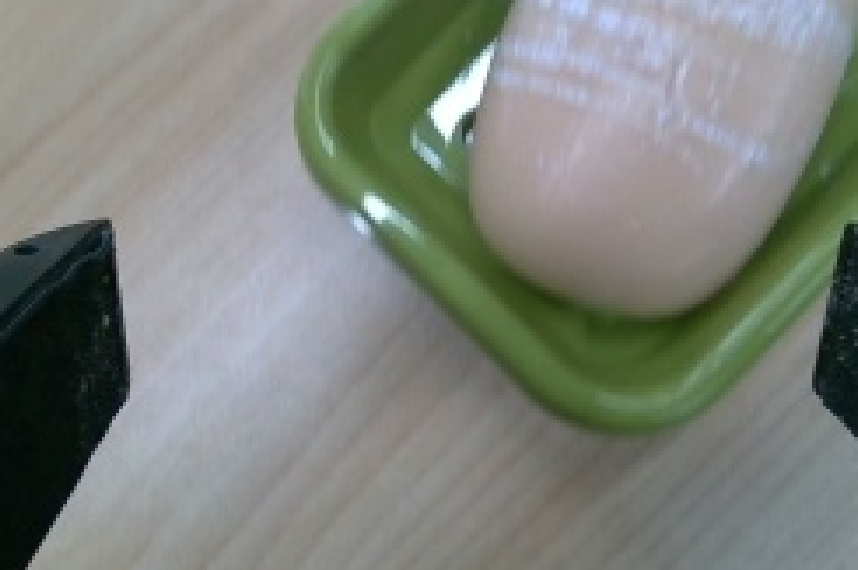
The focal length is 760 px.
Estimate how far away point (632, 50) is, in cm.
12.5
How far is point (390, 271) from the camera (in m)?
0.168
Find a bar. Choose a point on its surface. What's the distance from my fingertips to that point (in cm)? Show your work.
Where the fingertips would meet: at (457, 292), depth ≈ 11.4 cm
Bar: at (667, 68), depth ≈ 12.3 cm
Forward = object depth - fingertip depth = 12.3 - 11.4 = 0.9 cm
Right of the fingertips ≈ 3.5 cm
Down from the fingertips ≈ -3.6 cm
Distance = sqrt(forward^2 + right^2 + down^2) = sqrt(0.9^2 + 3.5^2 + (-3.6)^2) = 5.1 cm
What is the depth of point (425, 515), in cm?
16.2
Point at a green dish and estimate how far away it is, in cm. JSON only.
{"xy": [386, 47], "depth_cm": 14.9}
